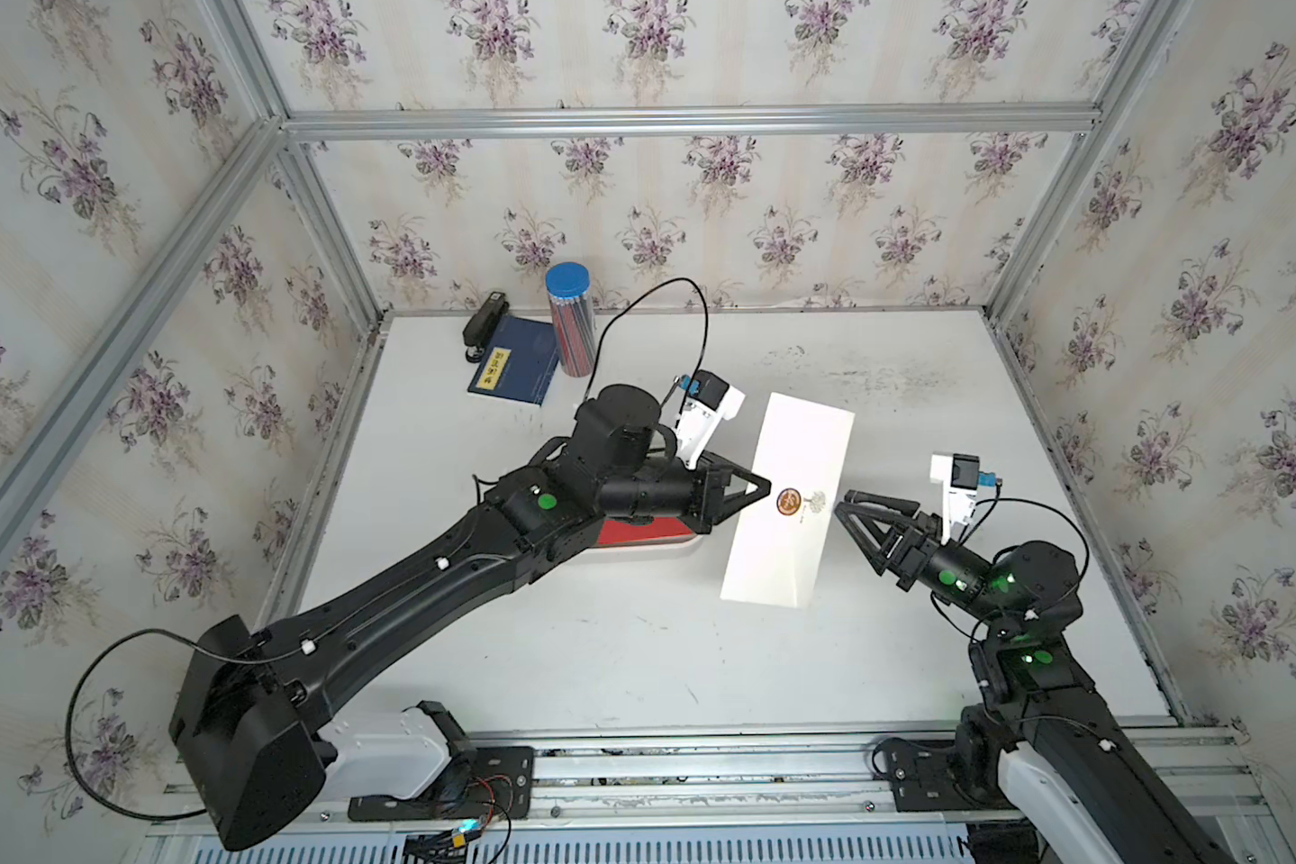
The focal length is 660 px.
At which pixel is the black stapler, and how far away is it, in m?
(480, 327), 1.146 m
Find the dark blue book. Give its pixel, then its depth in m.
(521, 356), 1.154 m
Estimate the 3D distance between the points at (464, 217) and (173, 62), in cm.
42.6
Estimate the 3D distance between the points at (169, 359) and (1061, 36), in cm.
122.1
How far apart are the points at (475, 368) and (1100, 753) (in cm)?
95.9
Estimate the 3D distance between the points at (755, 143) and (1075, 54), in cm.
45.7
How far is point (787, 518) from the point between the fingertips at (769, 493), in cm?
4.1
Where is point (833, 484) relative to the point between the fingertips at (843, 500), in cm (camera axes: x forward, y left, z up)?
-2.9, 1.8, 2.3
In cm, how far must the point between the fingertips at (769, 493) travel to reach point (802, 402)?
10.1
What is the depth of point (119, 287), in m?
0.705
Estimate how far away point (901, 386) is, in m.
1.131
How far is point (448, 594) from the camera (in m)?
0.473
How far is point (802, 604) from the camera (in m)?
0.708
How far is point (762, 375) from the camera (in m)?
1.137
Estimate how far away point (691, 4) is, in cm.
87.7
